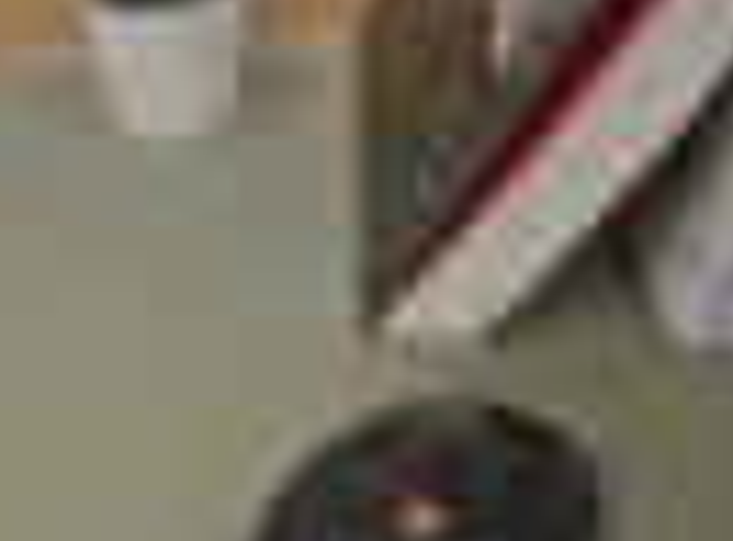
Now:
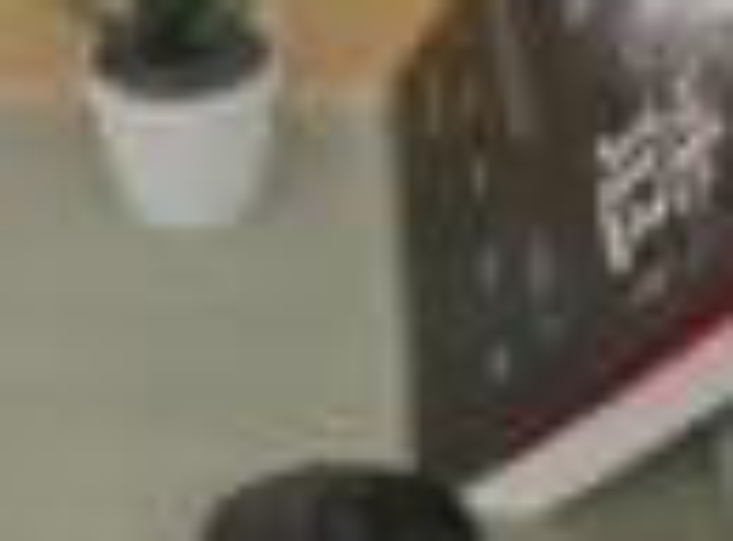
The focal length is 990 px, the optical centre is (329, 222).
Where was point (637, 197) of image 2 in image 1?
[519, 10]
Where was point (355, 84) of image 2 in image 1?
[324, 32]
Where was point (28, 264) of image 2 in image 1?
[31, 177]
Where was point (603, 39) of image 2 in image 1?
out of view
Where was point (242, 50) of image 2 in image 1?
out of view
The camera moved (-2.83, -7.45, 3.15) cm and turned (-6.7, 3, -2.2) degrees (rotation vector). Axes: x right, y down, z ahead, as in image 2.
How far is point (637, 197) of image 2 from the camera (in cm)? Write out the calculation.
Match in image 1: (519, 10)
Lens distortion: too large to triangulate
Depth ≈ 20.9 cm
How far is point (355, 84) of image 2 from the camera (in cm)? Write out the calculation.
Match in image 1: (324, 32)
Lens distortion: small
Corrected for the turn = (324, 32) rotated by (6.7, -3, 2.2) degrees = (281, -93)
Disparity in y = -93 - 84 = -177 px
Pixels from centre = -93 - 222 = -315 px
Depth = (focal length * move down - pixels from centre * move ahead) / disparity = (990 * (-7.45) - (-315) * 3.15) / (-177) = (-7375.5 - (-992.25)) / (-177) = -6383.25 / (-177) = 36.1 cm
